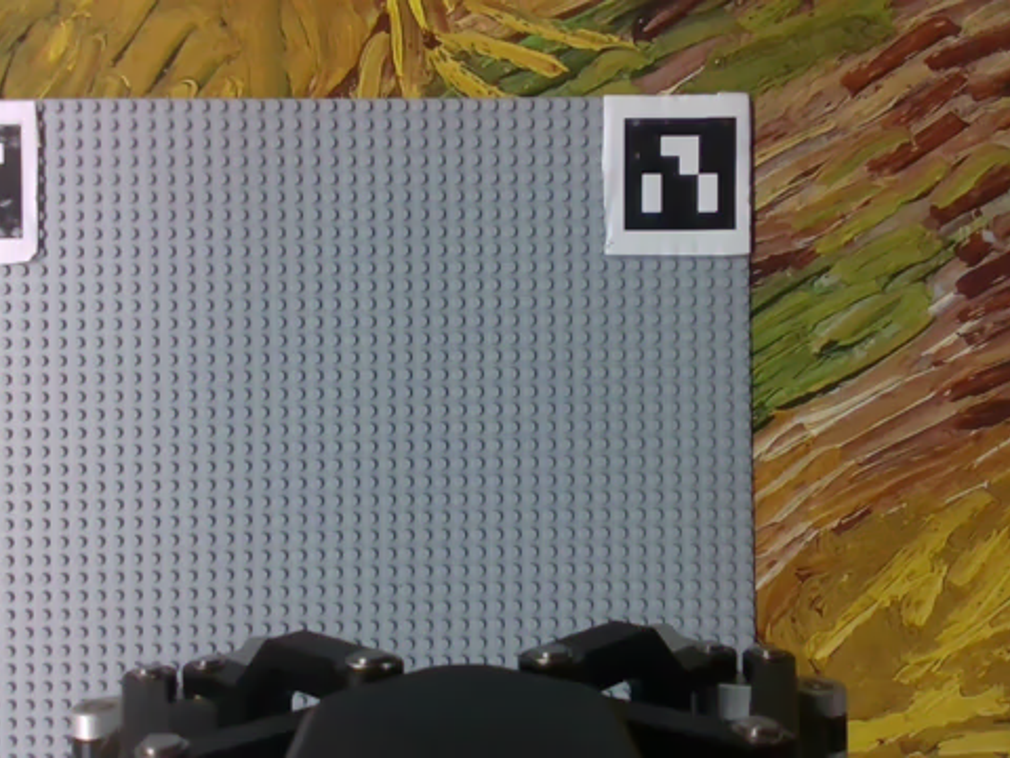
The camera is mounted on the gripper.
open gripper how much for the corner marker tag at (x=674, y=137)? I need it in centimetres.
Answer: Approximately 6 cm.
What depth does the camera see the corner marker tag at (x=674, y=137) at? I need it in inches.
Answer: Approximately 17 in.
